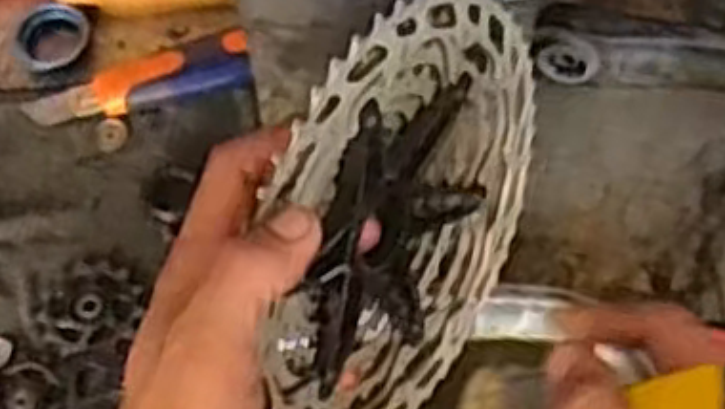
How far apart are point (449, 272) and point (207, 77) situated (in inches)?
7.29

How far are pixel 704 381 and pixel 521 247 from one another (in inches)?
10.31

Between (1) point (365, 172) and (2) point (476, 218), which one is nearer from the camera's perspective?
(1) point (365, 172)

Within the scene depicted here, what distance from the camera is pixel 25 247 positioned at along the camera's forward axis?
2.123 feet

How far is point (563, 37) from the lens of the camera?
655 mm

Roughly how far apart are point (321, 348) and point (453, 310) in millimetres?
89

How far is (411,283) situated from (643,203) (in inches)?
6.74

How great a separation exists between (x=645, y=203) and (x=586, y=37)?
0.090 metres

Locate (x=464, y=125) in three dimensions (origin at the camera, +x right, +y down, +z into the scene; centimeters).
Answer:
(4.3, -3.3, 53.2)

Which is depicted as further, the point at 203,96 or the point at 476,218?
the point at 203,96

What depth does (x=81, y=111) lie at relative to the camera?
671mm

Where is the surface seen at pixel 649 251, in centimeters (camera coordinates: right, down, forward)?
(14.4, 2.3, 63.8)

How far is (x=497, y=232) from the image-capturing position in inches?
22.37

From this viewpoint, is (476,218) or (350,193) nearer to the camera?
(350,193)

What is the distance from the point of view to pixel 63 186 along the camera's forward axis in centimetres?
66.5

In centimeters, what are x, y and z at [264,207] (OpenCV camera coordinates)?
(-3.2, 0.1, 41.3)

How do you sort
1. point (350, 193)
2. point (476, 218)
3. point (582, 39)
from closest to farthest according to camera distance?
1. point (350, 193)
2. point (476, 218)
3. point (582, 39)

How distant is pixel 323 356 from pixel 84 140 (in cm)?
23.6

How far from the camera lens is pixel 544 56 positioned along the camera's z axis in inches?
26.09

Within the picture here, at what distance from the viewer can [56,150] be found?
67.0cm

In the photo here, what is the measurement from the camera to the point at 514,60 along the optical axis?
1.719 feet

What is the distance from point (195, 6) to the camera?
28.38 inches

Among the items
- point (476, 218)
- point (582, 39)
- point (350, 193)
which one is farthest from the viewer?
point (582, 39)
